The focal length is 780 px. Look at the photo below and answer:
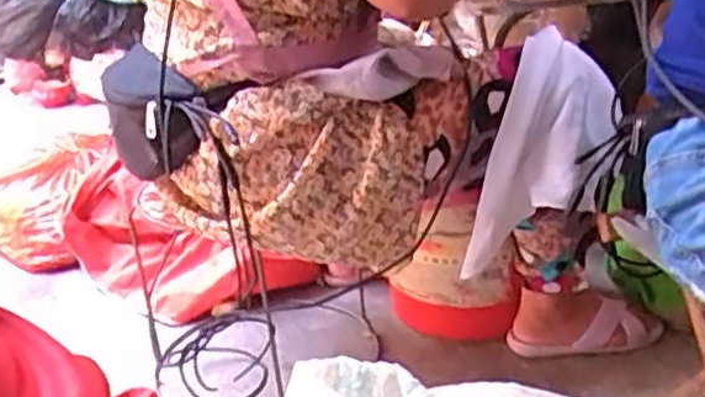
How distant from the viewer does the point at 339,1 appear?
2.806 ft

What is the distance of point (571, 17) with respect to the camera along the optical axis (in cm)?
159.7

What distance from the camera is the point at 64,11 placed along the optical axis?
7.889 feet

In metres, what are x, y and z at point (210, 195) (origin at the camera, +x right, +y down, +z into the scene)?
(-0.166, -0.004, 0.907)

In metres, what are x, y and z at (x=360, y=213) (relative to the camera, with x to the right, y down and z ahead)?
(0.009, 0.018, 0.883)

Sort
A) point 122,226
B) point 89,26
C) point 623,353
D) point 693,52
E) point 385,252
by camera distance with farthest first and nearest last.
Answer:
point 89,26 > point 122,226 > point 623,353 > point 385,252 > point 693,52

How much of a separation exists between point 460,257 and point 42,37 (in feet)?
6.19

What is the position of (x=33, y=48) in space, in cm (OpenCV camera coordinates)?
(-104.7, -49.2, 254.6)

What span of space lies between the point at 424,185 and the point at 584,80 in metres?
0.23

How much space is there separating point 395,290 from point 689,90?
2.085 ft

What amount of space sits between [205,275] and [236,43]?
634 mm

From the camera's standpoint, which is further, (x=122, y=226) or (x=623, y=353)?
(x=122, y=226)

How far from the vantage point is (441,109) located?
2.911ft

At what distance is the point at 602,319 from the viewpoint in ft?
3.72

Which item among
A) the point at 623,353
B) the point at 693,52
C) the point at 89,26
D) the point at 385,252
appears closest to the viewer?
the point at 693,52

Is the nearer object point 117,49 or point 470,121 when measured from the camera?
point 470,121

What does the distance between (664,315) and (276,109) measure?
2.248ft

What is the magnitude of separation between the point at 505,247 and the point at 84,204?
0.87m

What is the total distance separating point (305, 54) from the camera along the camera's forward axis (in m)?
0.86

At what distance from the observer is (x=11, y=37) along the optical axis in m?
2.59

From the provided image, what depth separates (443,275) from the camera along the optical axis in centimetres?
115.1

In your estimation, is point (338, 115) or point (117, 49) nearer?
point (338, 115)

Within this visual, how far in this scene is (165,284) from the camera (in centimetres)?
144.0
